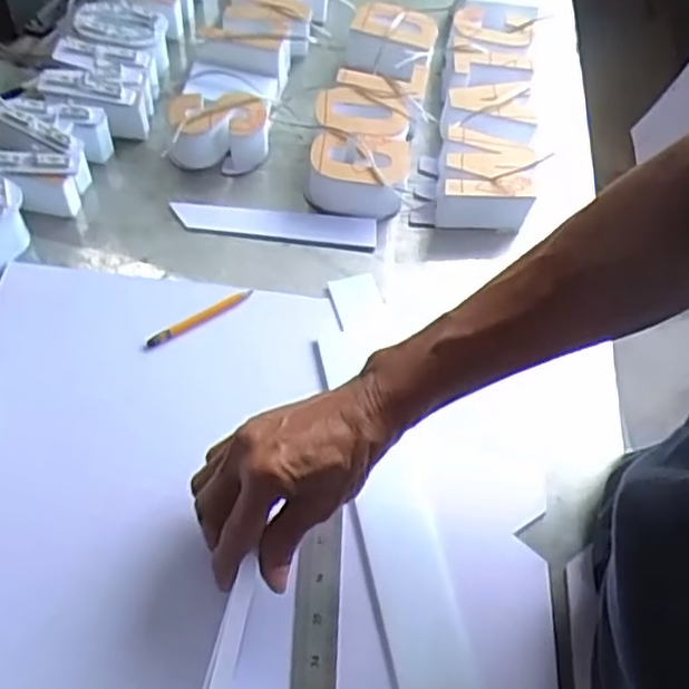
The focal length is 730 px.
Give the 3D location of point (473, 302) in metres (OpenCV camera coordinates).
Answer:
(0.073, -0.024, 0.410)

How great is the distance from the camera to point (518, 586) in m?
0.505

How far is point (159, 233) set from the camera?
0.629 metres

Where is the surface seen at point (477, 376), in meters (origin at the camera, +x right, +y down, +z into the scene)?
(0.076, 0.018, 0.417)

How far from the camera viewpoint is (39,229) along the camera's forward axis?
0.606 meters

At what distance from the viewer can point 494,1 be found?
0.758 metres

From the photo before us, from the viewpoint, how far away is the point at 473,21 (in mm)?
733

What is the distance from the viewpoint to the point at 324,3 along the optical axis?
0.735 m

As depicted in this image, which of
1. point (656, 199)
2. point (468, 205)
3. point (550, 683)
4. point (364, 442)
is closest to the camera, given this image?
point (656, 199)

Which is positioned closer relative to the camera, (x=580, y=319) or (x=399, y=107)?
(x=580, y=319)

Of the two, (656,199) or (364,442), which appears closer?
(656,199)

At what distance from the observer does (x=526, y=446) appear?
655mm

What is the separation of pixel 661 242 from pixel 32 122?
1.631 ft

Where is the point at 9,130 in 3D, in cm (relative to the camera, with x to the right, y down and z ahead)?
(-27.8, -17.7, 60.2)

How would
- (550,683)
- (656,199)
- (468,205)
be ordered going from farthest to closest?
1. (468,205)
2. (550,683)
3. (656,199)

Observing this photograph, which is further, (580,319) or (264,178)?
(264,178)

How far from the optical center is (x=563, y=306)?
391 mm

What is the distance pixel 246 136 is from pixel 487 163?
212 millimetres

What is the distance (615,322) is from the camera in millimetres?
394

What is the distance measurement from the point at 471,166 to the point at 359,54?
0.194 metres

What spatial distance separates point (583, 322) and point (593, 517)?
7.65 inches

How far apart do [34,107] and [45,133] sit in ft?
0.100

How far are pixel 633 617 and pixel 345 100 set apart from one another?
1.624 ft
